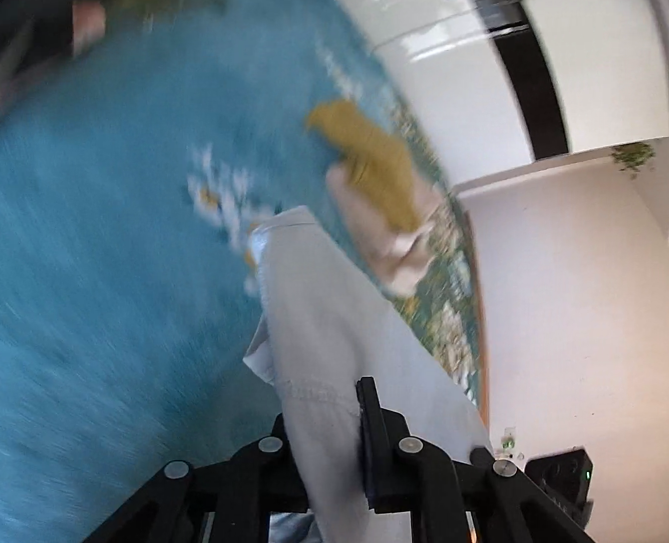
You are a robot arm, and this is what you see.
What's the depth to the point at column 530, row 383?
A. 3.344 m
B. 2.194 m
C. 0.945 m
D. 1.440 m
D
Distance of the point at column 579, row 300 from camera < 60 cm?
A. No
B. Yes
A
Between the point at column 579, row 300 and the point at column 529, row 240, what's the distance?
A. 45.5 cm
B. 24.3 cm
A
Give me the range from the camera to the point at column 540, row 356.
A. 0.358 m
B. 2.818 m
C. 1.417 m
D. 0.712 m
C
